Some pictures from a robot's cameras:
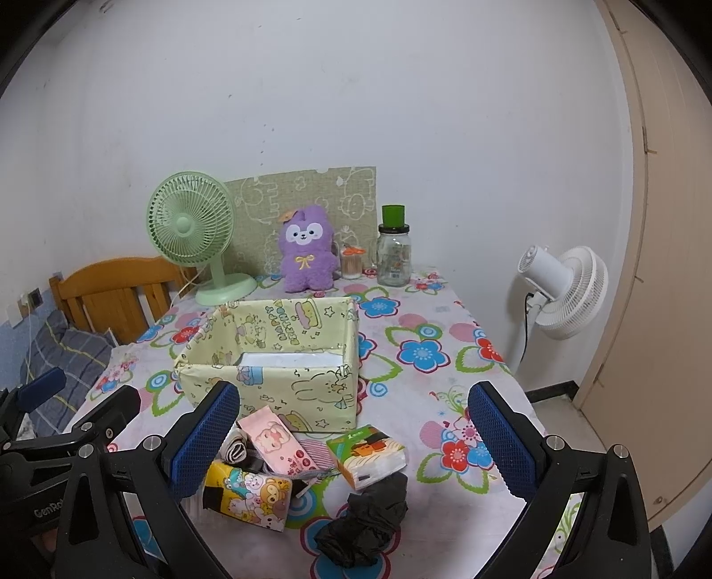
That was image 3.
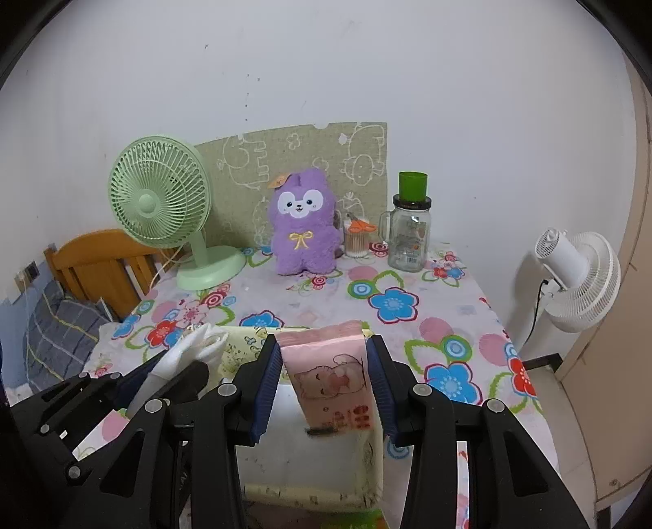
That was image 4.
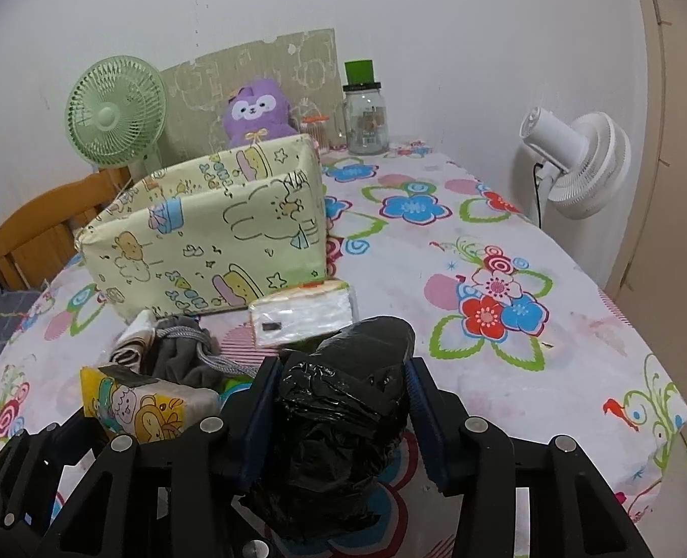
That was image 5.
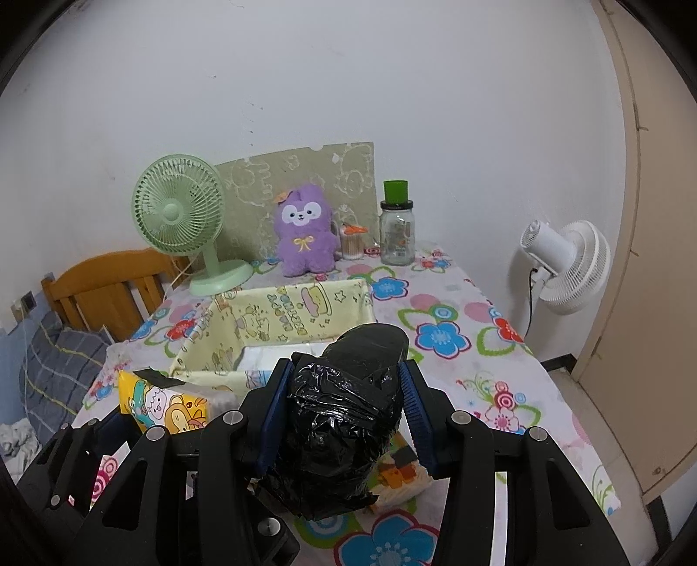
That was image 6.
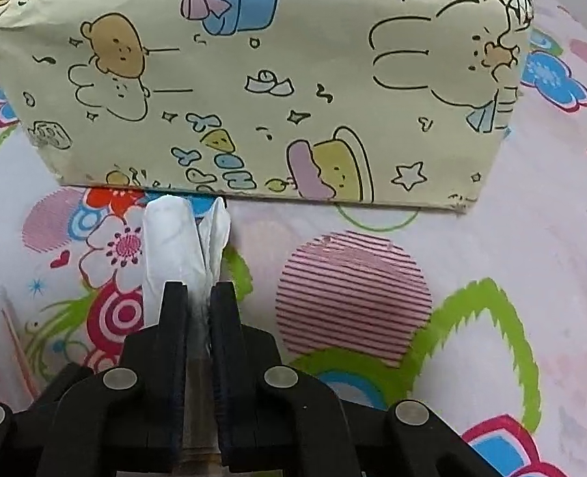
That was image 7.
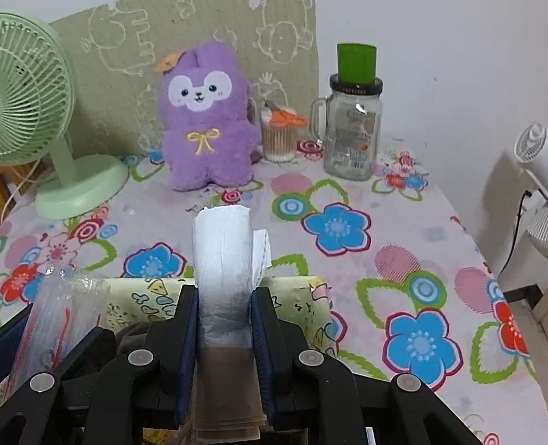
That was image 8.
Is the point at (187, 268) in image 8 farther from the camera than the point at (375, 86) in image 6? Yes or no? no
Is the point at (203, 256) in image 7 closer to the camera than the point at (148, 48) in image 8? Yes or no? yes
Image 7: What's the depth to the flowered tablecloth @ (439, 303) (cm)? about 15.1cm
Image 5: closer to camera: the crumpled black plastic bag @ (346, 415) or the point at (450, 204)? the crumpled black plastic bag @ (346, 415)
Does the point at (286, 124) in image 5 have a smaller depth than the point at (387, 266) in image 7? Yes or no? no
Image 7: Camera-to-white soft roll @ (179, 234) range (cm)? about 14.6cm
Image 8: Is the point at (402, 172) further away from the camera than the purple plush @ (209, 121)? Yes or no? yes
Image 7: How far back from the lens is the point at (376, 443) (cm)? about 7.5cm
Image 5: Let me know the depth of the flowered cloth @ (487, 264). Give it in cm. about 24.2cm
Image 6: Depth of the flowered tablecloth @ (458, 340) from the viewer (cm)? about 35.3cm
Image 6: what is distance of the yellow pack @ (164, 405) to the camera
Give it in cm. about 8.9cm
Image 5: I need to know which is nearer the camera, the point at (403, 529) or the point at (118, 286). the point at (403, 529)
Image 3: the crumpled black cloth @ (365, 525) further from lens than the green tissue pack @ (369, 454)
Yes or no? no
